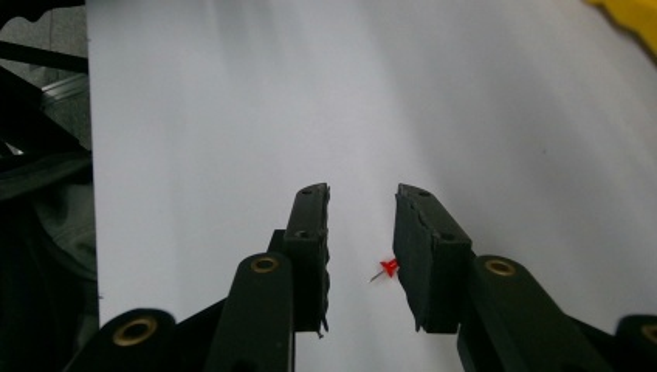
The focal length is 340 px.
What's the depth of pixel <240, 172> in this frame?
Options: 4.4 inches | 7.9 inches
7.9 inches
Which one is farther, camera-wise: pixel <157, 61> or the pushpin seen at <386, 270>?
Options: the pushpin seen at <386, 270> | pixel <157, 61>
pixel <157, 61>
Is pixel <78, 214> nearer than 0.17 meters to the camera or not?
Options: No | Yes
No
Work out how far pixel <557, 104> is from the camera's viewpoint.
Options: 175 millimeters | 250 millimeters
175 millimeters
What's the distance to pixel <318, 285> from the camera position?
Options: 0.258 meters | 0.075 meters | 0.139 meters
0.075 meters
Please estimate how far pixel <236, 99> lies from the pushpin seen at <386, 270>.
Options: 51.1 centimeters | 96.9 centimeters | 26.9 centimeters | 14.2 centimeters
14.2 centimeters
